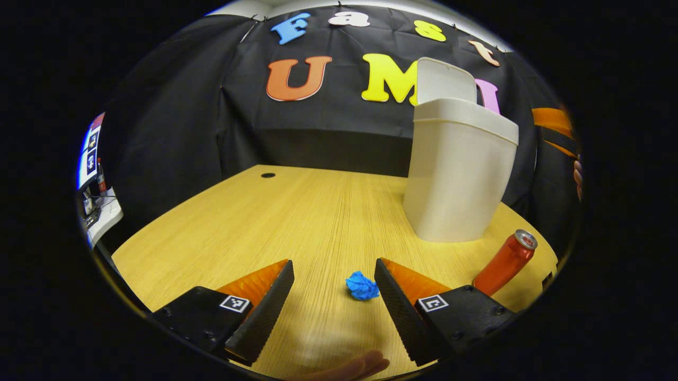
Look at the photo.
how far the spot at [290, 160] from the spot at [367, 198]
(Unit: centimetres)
It comes to 39.2 centimetres.
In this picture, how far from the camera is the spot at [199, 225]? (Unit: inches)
Close to 10.5 inches.
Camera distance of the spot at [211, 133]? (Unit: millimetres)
It's about 571 millimetres away.
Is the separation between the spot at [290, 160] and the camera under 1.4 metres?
yes
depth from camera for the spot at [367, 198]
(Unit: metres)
Somewhere near 0.454 metres.
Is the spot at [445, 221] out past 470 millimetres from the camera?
no
